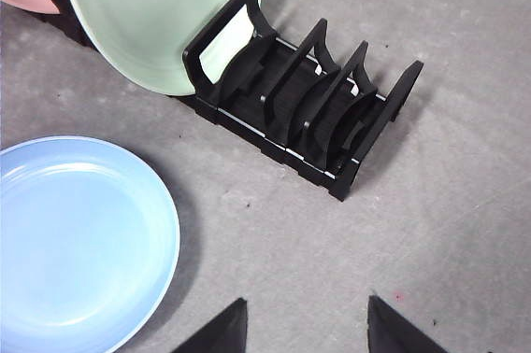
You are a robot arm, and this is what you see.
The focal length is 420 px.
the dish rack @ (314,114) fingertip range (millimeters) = 247
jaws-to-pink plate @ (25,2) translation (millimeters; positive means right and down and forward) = (-259, -112, +327)
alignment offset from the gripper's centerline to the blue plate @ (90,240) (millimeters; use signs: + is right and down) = (-184, +82)
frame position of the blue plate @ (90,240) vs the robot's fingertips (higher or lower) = higher
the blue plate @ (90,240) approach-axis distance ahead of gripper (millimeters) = 222
